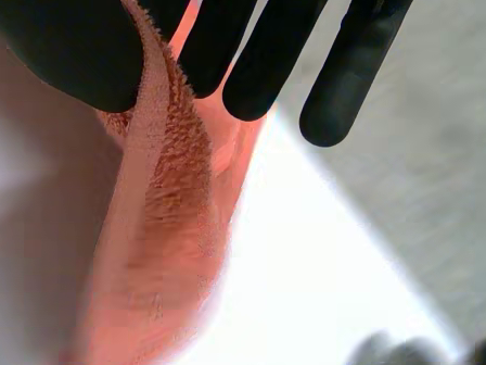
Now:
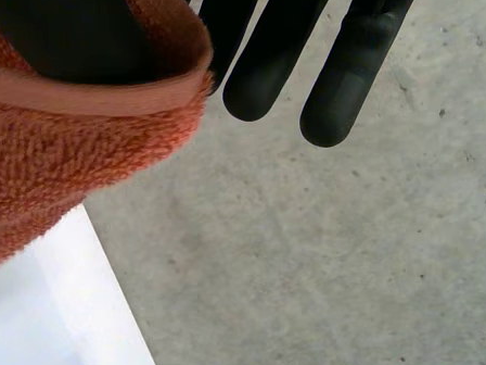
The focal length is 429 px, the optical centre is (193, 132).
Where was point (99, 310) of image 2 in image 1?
[350, 242]
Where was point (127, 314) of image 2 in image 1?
[375, 246]
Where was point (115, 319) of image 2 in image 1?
[368, 253]
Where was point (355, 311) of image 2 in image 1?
out of view
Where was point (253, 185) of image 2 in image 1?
out of view
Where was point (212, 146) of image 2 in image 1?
[453, 0]
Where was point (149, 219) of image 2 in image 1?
[378, 123]
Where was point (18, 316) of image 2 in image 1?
[283, 251]
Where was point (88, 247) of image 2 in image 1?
[309, 171]
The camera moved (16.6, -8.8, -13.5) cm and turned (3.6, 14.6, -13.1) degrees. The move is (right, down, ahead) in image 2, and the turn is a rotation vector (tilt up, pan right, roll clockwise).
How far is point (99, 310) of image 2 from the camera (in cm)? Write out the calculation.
In image 1: (350, 242)
Lens distortion: small
With the camera's turn undone = (350, 242) rotated by (-3.6, -14.6, 13.1) degrees = (207, 285)
Disparity in x = 207 - 99 = 108 px
Pixels from centre = 207 - 193 = 14 px
Depth = (focal length * move right - pixels from centre * move ahead) / disparity = (429 * 16.6 - 14 * (-13.5)) / 108 = (7121.4 - (-189)) / 108 = 7310.4 / 108 = 67.7 cm
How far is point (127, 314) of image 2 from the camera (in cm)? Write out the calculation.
In image 1: (375, 246)
Lens distortion: small
With the camera's turn undone = (375, 246) rotated by (-3.6, -14.6, 13.1) degrees = (228, 292)
Disparity in x = 228 - 127 = 101 px
Pixels from centre = 228 - 193 = 35 px
Depth = (focal length * move right - pixels from centre * move ahead) / disparity = (429 * 16.6 - 35 * (-13.5)) / 101 = (7121.4 - (-472.5)) / 101 = 7593.9 / 101 = 75.2 cm
